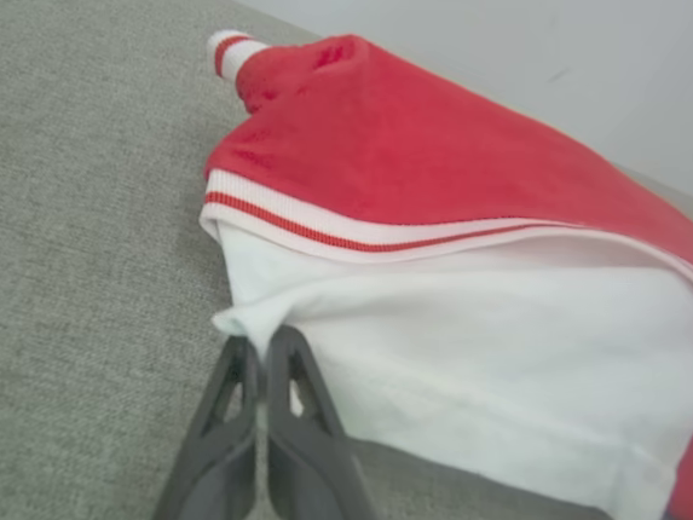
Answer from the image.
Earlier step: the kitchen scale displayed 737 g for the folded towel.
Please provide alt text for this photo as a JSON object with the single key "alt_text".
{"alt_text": "A dark gripper pinching white cloth beside red fabric with striped trim on a grey surface"}
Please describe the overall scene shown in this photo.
A red and white fabric item with ribbed edging lies on a grey, textured surface. The dark fingers of a gripper reach in from the bottom and meet at a bunched part of the white cloth. A plain, pale area is visible at the upper right.
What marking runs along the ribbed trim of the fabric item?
A thin red stripe runs along the ribbed trim.
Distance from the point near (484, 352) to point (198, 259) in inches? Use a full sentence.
Taking depth into account, point (198, 259) and the point near (484, 352) are 3.0 in apart.
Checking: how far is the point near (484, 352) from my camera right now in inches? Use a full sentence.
Looking through the camera, the point near (484, 352) is about 5.2 in away.
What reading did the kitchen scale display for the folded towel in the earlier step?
737 g
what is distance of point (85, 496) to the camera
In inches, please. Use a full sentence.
From the viewpoint of this photo, point (85, 496) is 4.0 in away.
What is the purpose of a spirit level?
A spirit level is used to check whether a surface is truly horizontal or vertical.
